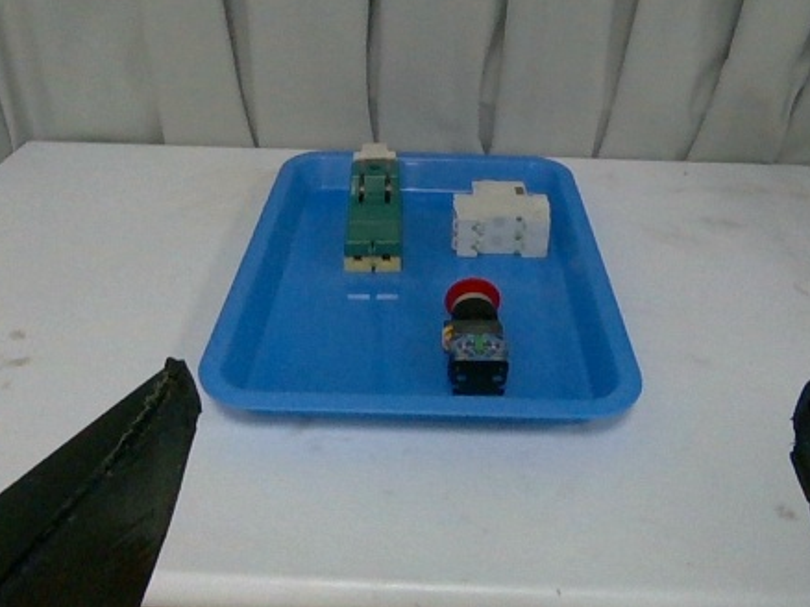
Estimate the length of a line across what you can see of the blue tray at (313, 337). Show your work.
Actual size ≈ 25.8 cm
Edge pixels: (236, 280), (611, 292)
Size in the image = √((611 − 236)² + (292 − 280)²) = 375 px
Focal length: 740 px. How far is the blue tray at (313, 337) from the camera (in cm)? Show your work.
Depth = focal length × actual size / size in the image = 740 × 25.8 / 375 = 50.9 cm
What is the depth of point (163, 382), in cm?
9.1
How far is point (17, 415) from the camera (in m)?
0.448
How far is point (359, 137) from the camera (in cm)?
74.4
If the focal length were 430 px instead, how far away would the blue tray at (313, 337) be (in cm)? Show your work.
Depth = focal length × actual size / size in the image = 430 × 25.8 / 375 = 29.6 cm
